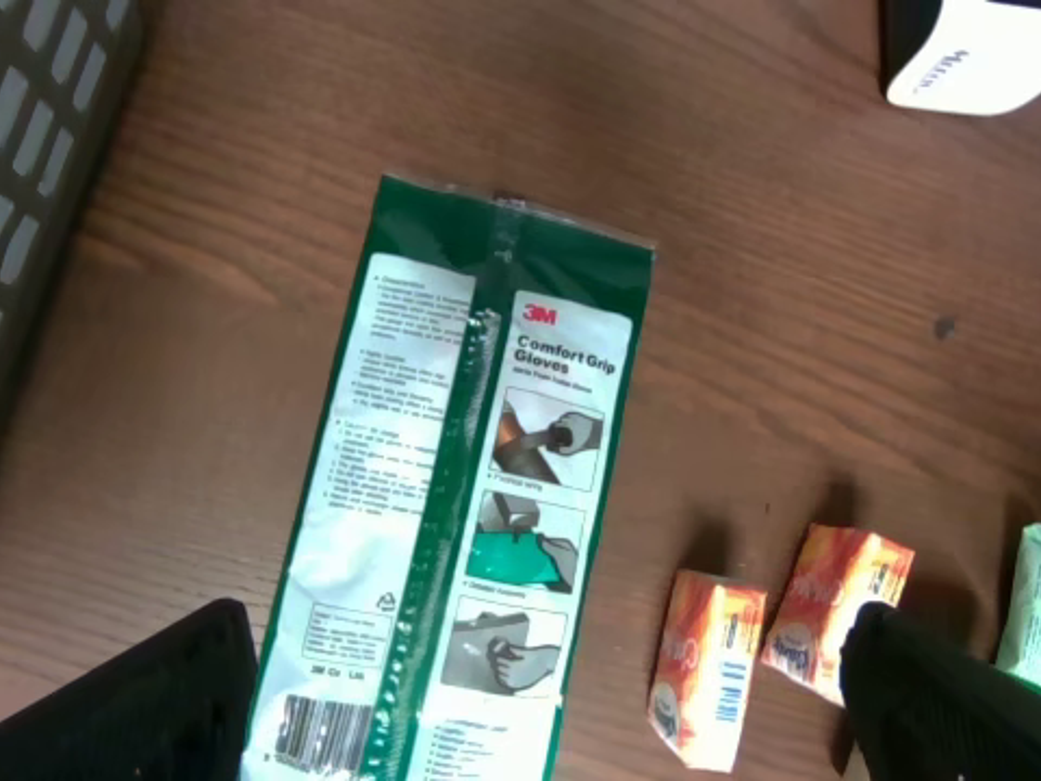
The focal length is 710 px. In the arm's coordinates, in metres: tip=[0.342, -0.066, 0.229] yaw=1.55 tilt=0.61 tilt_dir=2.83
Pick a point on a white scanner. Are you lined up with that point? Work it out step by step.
White scanner: at (979, 53)
Where the gripper would land if lowered vertically: (436, 529)
Offset right in the picture ≈ 0.262 m
Offset up in the picture ≈ 0.240 m
Picture right, in the arm's axes = (cos(yaw), sin(yaw)) = (cos(1.55), sin(1.55)) = (0.021, 1.000)
Picture up, in the arm's axes = (-sin(yaw), cos(yaw)) = (-1.000, 0.021)
Move = offset right * picture right + offset up * picture up = 0.262 * (0.021, 1.000) + 0.240 * (-1.000, 0.021) = (-0.234, 0.267) m
New position = tip + move = (0.342, -0.066) + (-0.234, 0.267) = (0.108, 0.201) m
Length of the move = sqrt((-0.234)^2 + 0.267^2) = 0.355 m
Lined up (within 0.02 m)? 0.355 >= 0.02, so no
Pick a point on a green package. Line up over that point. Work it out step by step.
Green package: at (419, 643)
Where the gripper would land if lowered vertically: (436, 529)
Offset right in the picture ≈ -0.006 m
Offset up in the picture ≈ -0.049 m
Picture right, in the arm's axes = (cos(yaw), sin(yaw)) = (cos(1.55), sin(1.55)) = (0.021, 1.000)
Picture up, in the arm's axes = (-sin(yaw), cos(yaw)) = (-1.000, 0.021)
Move = offset right * picture right + offset up * picture up = -0.006 * (0.021, 1.000) + (-0.049) * (-1.000, 0.021) = (0.049, -0.007) m
New position = tip + move = (0.342, -0.066) + (0.049, -0.007) = (0.391, -0.073) m
Length of the move = sqrt(0.049^2 + (-0.007)^2) = 0.049 m
Lined up to begin with (within 0.02 m)? 0.049 >= 0.02, so no
